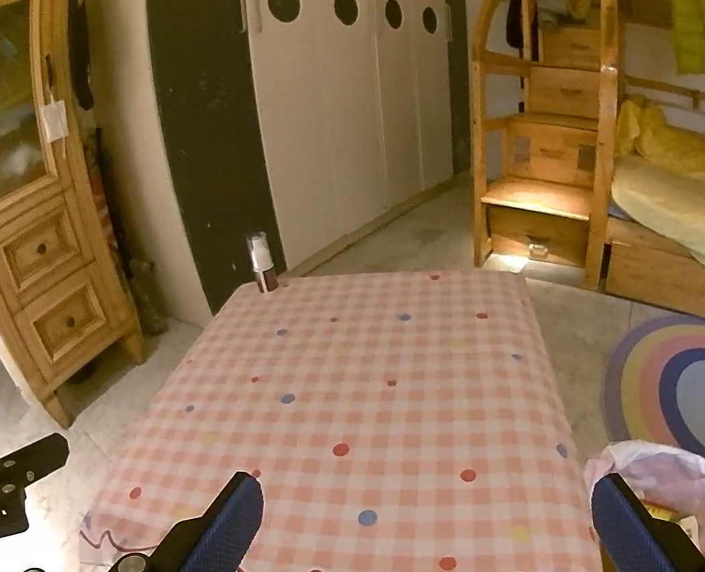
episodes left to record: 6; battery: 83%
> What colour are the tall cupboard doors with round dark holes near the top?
White or cream
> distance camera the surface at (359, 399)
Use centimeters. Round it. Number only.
41
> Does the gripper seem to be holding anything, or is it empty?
It looks empty
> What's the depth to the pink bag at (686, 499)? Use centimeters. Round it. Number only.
39
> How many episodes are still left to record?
6 episodes
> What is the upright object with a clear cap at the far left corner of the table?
A small bottle
